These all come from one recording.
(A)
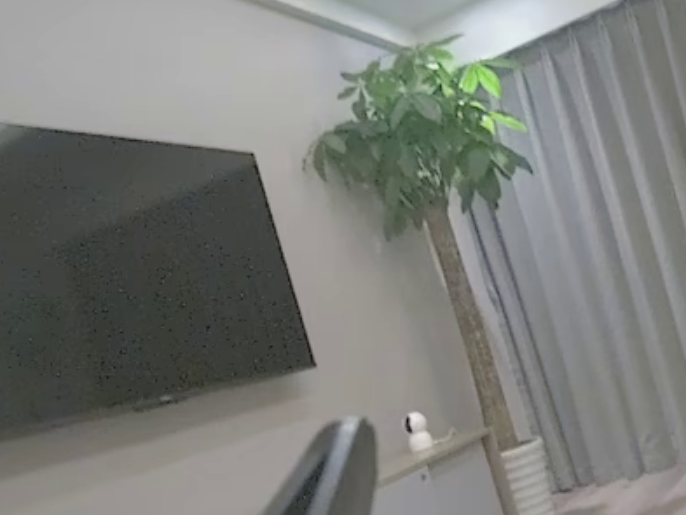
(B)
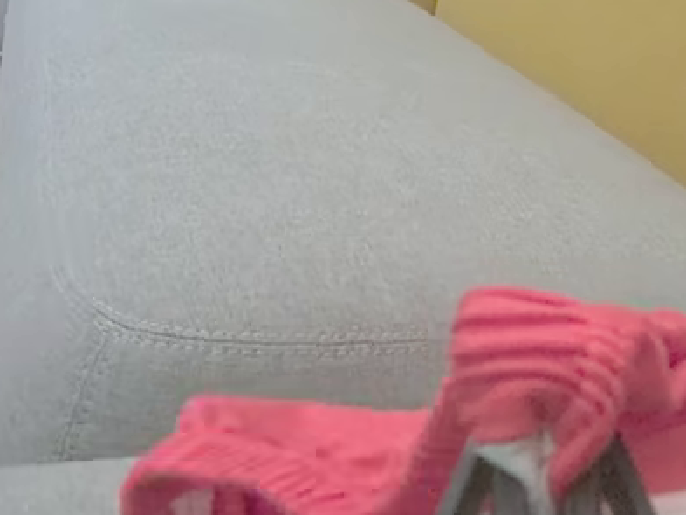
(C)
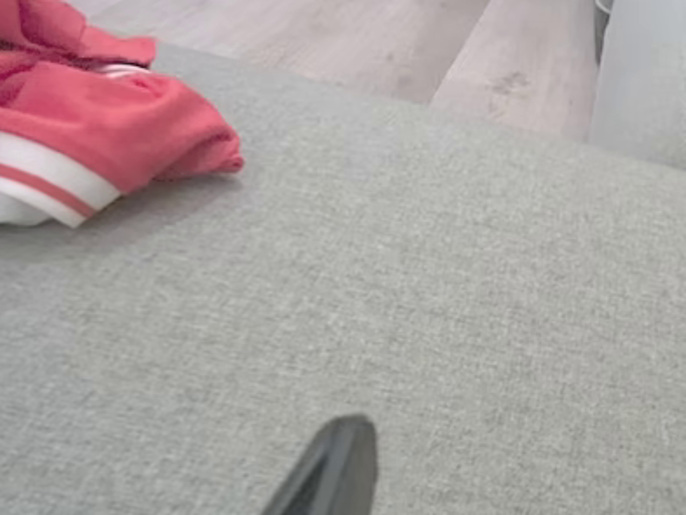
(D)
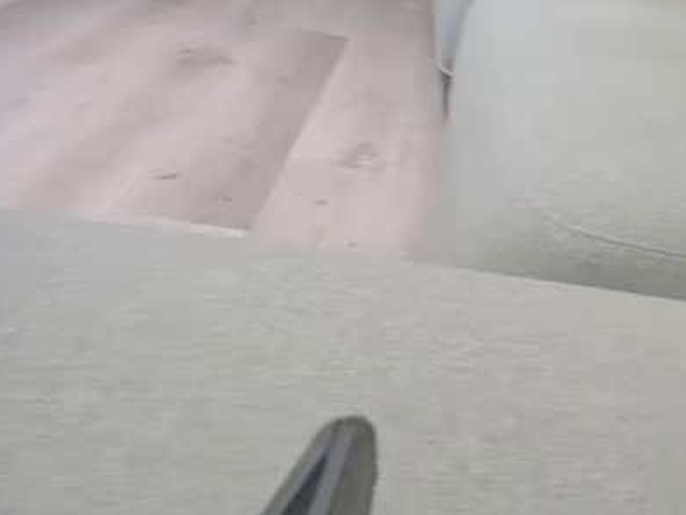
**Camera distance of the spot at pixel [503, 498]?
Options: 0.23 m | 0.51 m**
0.23 m

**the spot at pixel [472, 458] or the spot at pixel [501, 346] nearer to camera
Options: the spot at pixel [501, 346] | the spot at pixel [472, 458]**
the spot at pixel [472, 458]

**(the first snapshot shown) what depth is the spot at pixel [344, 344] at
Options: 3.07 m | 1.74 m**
3.07 m

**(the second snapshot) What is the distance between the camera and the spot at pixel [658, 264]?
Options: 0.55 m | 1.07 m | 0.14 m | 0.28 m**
0.55 m

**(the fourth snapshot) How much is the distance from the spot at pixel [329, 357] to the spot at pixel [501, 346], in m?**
0.07 m

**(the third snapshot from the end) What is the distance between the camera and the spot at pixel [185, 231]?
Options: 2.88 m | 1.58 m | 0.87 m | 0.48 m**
0.48 m

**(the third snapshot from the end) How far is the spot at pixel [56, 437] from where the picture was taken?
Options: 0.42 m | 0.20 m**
0.42 m

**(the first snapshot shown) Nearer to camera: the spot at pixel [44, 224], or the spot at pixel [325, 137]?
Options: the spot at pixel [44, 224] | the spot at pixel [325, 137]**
the spot at pixel [44, 224]

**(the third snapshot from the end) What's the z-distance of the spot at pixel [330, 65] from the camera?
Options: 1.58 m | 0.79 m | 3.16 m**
0.79 m

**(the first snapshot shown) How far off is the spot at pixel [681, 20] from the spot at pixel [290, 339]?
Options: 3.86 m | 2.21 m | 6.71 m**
2.21 m

